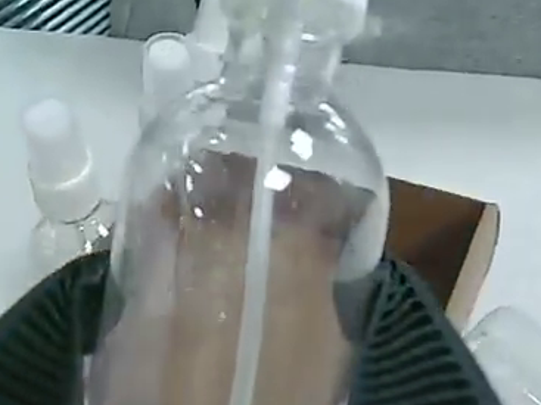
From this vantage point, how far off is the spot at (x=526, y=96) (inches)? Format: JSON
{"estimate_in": 19.2}
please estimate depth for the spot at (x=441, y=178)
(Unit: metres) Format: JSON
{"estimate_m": 0.421}
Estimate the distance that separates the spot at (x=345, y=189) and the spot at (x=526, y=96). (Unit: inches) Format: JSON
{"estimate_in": 16.8}
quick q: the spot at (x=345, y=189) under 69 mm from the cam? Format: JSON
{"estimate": false}
